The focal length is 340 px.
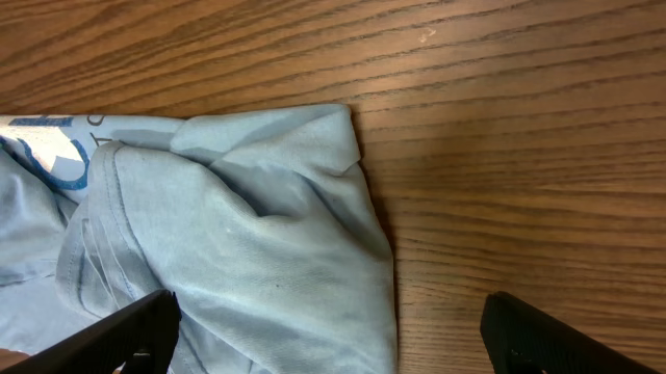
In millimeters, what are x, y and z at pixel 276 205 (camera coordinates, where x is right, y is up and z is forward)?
(-31, -11, 198)

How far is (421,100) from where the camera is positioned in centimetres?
17.7

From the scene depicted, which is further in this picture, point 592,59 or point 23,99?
point 23,99

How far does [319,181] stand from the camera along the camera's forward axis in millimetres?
191

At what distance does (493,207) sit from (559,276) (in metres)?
0.052

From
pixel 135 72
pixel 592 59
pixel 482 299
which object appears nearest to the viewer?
pixel 592 59

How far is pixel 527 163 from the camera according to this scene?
0.560 feet

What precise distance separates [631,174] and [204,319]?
0.252 m

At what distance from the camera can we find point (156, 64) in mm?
214

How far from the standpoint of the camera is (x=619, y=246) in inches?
6.65

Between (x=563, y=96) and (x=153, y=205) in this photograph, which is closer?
(x=563, y=96)

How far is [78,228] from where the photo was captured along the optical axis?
23.6 centimetres

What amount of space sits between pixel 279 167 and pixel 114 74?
134 mm

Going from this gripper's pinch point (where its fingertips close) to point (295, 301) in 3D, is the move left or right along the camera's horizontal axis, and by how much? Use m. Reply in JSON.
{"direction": "left", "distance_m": 0.020}

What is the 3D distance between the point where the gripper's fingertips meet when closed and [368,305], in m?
0.110

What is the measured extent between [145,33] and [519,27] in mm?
213

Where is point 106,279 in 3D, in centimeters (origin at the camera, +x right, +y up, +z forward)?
(-15.2, -6.5, 22.8)

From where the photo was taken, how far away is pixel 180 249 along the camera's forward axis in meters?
0.217

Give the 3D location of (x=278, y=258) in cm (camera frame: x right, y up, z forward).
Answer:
(-3.0, -4.2, 19.5)

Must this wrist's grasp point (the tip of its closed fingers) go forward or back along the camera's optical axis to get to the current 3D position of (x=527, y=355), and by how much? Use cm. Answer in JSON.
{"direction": "back", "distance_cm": 1.9}

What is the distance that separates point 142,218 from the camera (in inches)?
8.61

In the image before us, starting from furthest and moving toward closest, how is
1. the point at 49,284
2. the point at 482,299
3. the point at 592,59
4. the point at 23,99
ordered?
the point at 49,284 > the point at 23,99 > the point at 482,299 > the point at 592,59

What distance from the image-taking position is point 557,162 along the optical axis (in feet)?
0.548

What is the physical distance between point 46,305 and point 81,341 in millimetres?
307

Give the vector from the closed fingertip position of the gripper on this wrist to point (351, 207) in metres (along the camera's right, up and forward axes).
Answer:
(0.012, 0.023, 0.096)

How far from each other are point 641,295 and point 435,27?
173mm
